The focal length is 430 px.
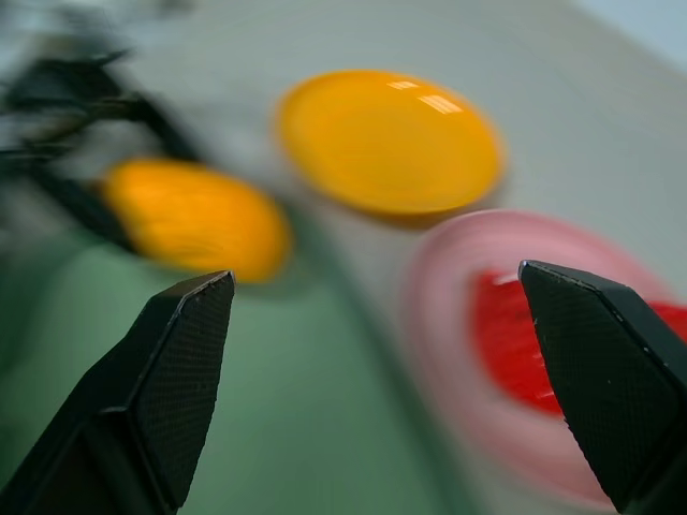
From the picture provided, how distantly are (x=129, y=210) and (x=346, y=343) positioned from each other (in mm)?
136

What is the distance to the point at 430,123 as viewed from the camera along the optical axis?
0.39m

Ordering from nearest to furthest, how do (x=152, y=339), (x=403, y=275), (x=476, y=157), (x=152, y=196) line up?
1. (x=152, y=339)
2. (x=152, y=196)
3. (x=403, y=275)
4. (x=476, y=157)

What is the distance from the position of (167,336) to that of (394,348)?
7.50 inches

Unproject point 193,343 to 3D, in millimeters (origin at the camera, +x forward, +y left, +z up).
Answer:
(76, 26, -16)

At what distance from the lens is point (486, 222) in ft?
0.99

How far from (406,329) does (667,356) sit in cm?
19.4

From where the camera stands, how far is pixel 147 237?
21.7 cm

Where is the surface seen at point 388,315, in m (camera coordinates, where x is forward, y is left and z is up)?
(0.257, -0.030, -0.036)

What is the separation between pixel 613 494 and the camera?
0.07m

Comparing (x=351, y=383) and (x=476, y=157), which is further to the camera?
(x=476, y=157)

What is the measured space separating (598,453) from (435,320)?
0.603ft

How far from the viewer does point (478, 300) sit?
0.27 metres

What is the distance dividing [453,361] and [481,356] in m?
0.02

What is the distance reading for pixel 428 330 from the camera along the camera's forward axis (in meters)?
0.25

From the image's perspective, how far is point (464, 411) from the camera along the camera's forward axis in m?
0.22

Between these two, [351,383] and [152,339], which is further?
[351,383]

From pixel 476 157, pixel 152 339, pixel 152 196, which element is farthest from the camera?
pixel 476 157

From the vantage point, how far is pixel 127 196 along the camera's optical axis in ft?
0.71

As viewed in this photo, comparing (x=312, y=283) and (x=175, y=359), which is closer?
(x=175, y=359)

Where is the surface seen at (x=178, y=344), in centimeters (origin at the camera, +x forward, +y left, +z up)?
(7.0, 2.6, -1.5)

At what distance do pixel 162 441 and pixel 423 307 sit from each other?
21.2cm

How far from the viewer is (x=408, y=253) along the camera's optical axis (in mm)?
290
